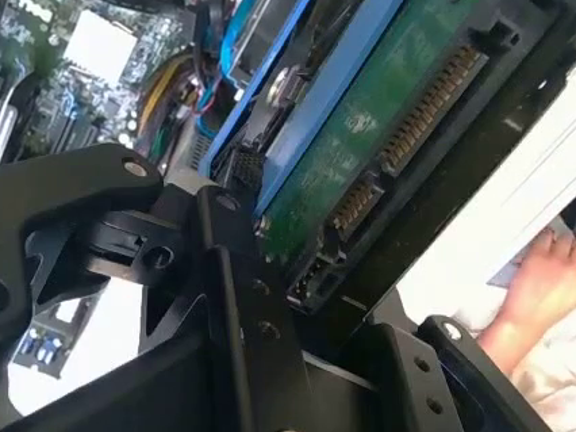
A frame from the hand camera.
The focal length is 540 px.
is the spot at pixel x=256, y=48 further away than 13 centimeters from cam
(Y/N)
Y

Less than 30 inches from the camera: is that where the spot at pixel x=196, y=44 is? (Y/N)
Y

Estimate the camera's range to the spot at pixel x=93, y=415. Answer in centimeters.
It's roughly 6.3 centimeters from the lens.

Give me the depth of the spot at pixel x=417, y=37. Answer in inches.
4.1 inches, roughly.

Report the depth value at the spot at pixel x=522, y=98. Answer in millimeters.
Roughly 90 millimeters.

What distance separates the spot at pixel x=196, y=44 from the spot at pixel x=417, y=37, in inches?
approx 10.8 inches

